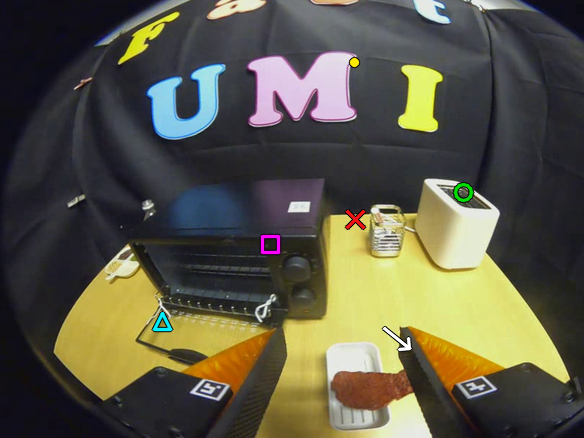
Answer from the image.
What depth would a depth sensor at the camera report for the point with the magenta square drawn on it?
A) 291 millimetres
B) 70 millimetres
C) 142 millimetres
A)

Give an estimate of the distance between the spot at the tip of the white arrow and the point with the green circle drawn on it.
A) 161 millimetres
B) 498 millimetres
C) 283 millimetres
B)

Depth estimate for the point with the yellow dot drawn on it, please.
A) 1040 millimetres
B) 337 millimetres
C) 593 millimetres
C)

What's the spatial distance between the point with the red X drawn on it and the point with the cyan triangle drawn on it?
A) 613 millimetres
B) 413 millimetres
A)

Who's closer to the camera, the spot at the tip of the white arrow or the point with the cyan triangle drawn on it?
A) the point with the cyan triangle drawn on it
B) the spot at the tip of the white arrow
B)

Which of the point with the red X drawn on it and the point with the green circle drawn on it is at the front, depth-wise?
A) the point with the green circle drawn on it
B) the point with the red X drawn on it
A)

